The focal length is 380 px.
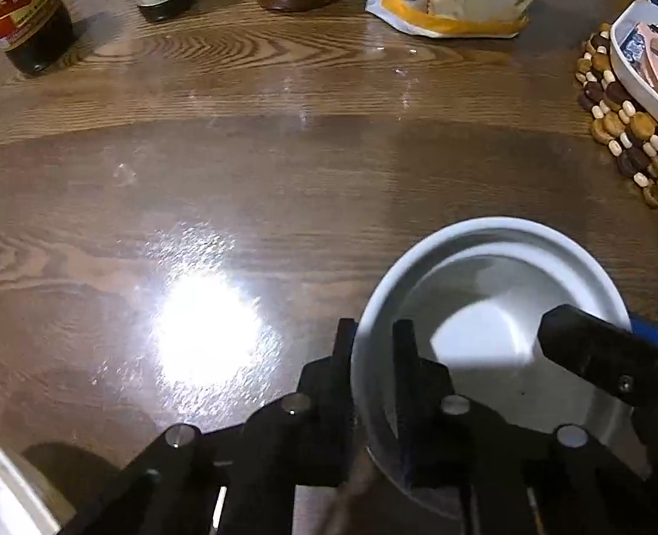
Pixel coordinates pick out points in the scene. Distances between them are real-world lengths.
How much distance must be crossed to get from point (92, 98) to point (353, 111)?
0.575 ft

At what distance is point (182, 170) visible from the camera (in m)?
0.18

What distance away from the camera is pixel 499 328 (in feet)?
0.42

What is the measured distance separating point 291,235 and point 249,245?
19mm

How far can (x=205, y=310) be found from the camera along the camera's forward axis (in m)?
0.16

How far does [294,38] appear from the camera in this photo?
0.20m

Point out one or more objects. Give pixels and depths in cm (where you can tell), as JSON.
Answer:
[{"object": "white bowl", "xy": [494, 326], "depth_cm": 12.9}, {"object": "wooden table", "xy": [195, 179], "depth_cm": 17.6}, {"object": "vinegar bottle", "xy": [10, 0]}]

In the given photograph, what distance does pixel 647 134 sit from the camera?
0.15 m

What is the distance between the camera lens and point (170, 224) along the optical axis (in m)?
0.17

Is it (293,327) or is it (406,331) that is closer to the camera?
(406,331)

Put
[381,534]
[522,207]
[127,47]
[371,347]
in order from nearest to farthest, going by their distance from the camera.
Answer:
[371,347] < [381,534] < [522,207] < [127,47]

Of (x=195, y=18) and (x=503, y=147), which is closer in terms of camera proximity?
(x=503, y=147)

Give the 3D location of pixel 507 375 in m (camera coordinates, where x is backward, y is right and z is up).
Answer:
(-0.125, 0.065, -0.042)

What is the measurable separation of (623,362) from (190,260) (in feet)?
0.55

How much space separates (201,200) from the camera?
17.3cm

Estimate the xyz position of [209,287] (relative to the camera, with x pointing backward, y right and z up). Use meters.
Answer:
(-0.161, -0.053, -0.009)

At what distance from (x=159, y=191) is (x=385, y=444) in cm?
15.4

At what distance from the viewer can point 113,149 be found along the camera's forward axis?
18.4cm
